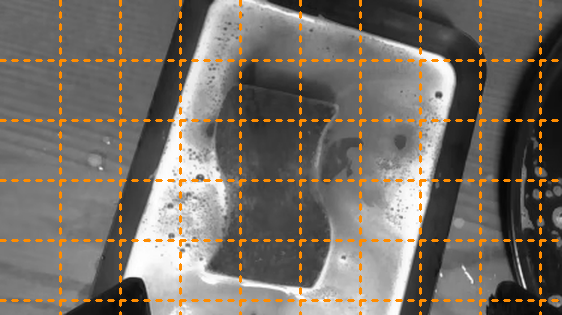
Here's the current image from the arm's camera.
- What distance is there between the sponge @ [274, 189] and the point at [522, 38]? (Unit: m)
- 0.211 m.
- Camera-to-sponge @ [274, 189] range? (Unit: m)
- 0.269 m.
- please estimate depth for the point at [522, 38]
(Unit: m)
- 0.293 m.
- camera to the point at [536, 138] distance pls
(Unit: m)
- 0.284 m.
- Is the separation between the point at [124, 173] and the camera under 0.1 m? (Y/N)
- N.
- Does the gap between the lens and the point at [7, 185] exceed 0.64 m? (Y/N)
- N.
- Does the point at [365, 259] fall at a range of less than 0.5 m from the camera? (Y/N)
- Y.
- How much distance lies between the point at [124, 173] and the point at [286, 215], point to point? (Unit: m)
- 0.107 m.
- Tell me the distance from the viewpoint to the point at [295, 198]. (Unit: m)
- 0.269 m.
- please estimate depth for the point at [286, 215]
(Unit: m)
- 0.268 m.
